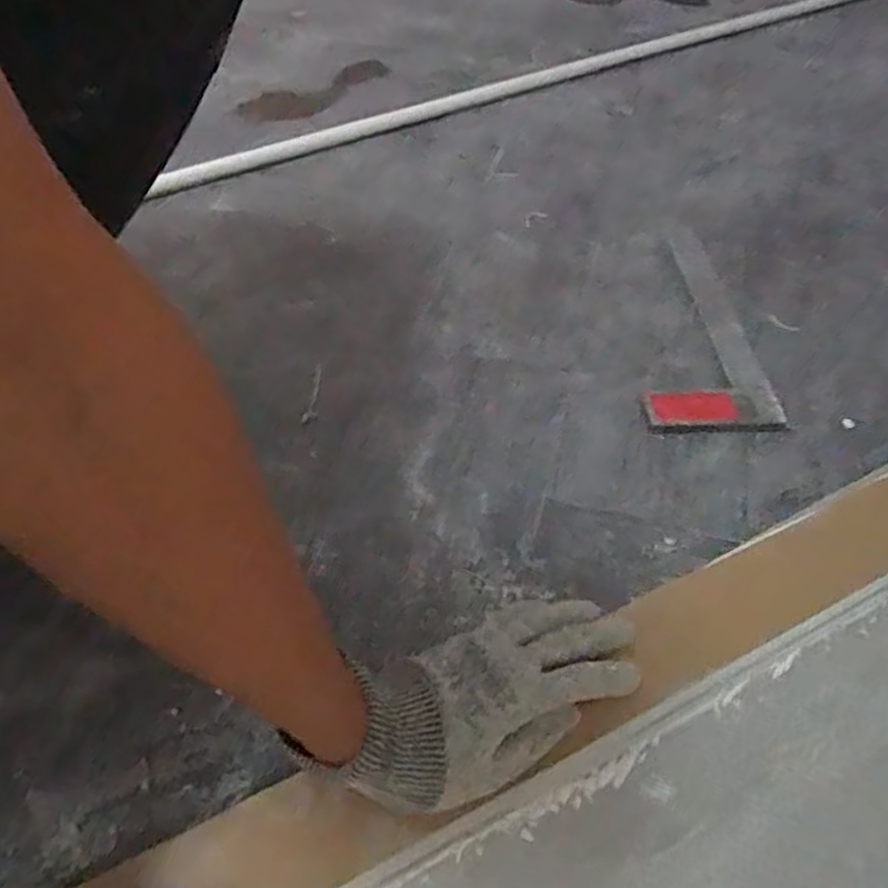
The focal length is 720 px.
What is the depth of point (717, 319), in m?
0.69
